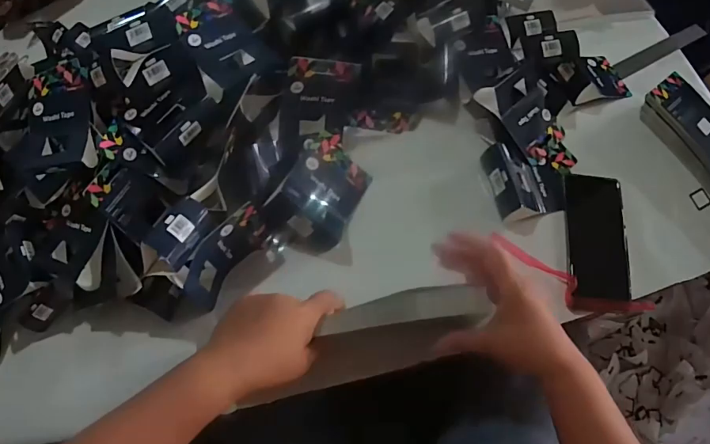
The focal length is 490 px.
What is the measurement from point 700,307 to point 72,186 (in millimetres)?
1054

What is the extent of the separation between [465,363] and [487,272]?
0.639 feet

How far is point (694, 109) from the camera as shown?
52.2 cm

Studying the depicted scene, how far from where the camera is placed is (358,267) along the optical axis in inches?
20.32

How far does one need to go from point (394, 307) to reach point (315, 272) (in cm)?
13.0

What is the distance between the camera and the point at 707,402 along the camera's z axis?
2.210 feet

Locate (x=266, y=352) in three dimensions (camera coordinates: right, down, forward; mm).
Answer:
(-70, 102, 370)

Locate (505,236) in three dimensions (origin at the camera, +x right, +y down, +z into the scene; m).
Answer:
(0.163, 0.014, 0.509)

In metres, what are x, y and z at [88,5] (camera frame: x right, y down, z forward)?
(-0.509, -0.437, 0.776)

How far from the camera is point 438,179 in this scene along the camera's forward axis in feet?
1.826

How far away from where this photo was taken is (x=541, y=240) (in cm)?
51.0

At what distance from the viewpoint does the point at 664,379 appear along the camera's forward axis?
741 mm

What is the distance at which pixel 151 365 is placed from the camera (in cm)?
49.4

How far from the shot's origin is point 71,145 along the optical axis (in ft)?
1.467

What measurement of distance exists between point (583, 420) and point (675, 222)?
31.4 cm

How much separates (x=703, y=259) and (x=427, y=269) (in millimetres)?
353

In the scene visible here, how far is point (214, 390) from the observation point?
13.72 inches
